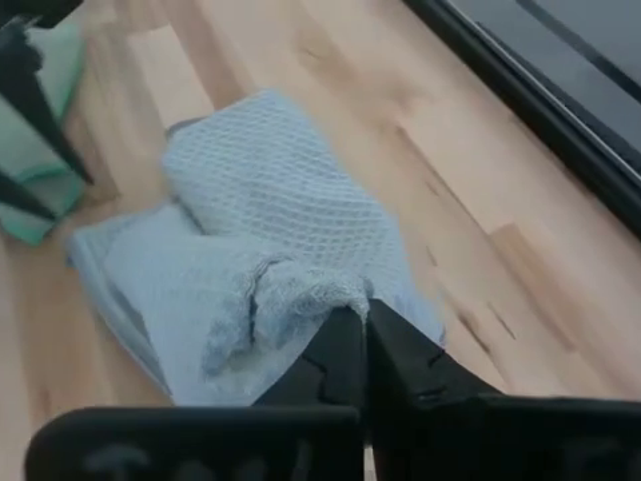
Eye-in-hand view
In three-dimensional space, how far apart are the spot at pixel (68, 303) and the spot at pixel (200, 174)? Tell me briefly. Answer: About 11.8cm apart.
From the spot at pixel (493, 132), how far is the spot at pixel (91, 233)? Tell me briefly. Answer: That's roughly 31.4cm.
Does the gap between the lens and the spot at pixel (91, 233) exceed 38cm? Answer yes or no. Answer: no
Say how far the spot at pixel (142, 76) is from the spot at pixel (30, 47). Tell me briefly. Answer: ~16.9cm
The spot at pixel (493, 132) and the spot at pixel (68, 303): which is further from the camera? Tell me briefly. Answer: The spot at pixel (493, 132) is further away.
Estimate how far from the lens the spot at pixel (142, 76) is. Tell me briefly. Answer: Close to 38.0cm.
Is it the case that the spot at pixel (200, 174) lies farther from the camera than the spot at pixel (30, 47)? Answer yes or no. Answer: yes
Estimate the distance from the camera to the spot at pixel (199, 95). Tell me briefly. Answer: Close to 37.0cm.
